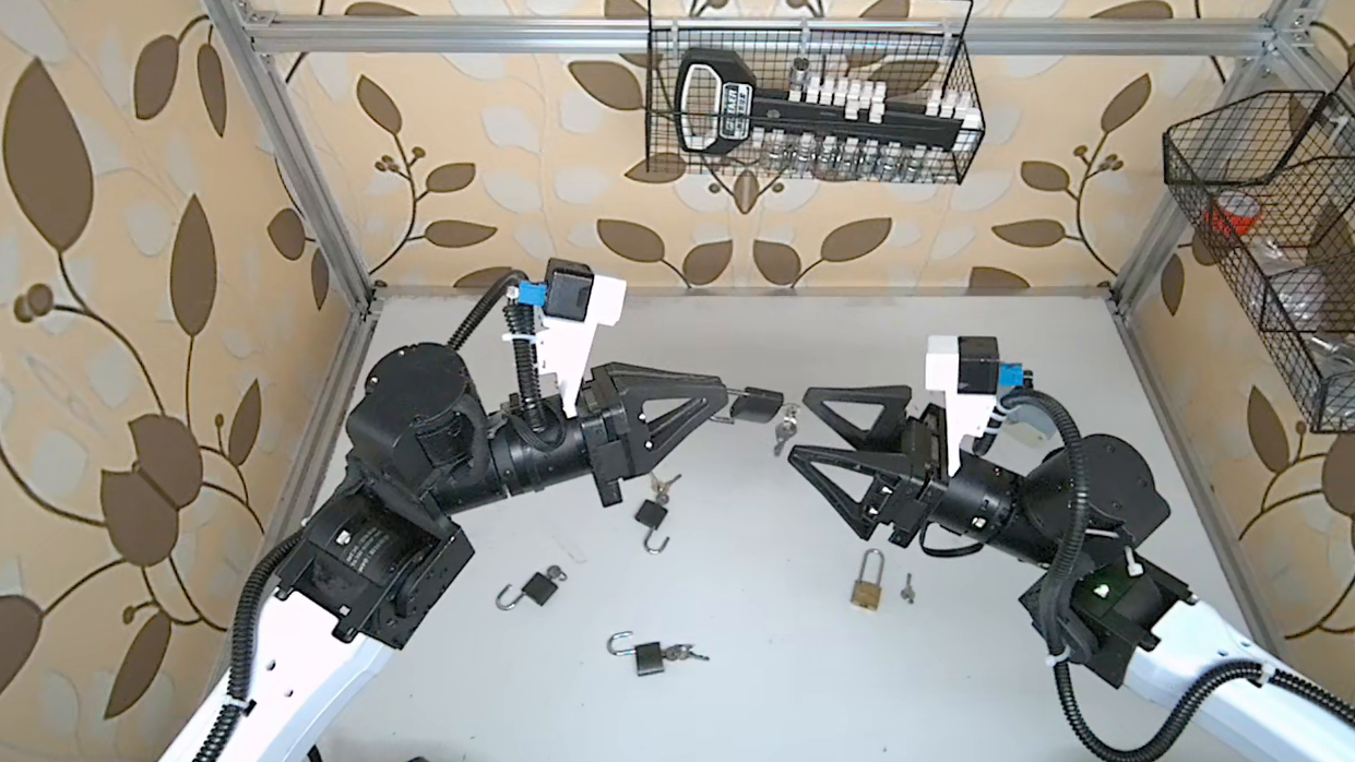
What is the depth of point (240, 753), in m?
0.406
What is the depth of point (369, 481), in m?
0.495
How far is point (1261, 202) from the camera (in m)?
0.878
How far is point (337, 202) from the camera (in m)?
1.153
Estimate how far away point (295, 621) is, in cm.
44.1
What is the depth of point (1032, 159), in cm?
108.7
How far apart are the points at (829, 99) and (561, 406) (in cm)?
51.2
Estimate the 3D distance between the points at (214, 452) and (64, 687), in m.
0.284
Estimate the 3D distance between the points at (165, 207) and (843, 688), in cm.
89.6
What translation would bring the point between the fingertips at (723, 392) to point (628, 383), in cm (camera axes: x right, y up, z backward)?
-6.2, 0.6, 3.6
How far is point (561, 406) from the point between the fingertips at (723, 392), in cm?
11.4
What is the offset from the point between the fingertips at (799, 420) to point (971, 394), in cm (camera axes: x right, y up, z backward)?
10.3, 2.1, 6.3
